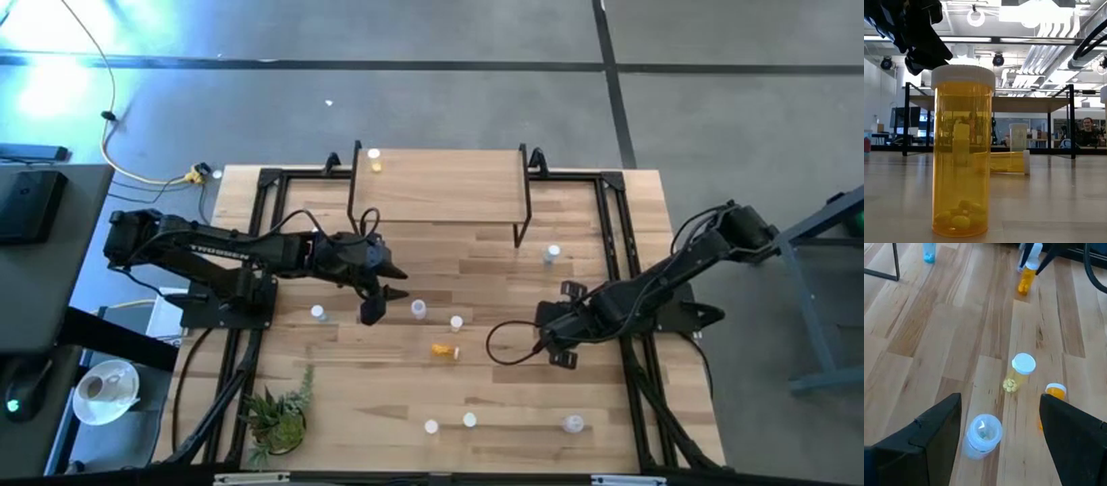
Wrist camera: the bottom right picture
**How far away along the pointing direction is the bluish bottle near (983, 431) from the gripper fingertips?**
Roughly 81 millimeters

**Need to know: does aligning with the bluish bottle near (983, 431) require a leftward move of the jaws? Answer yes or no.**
Yes

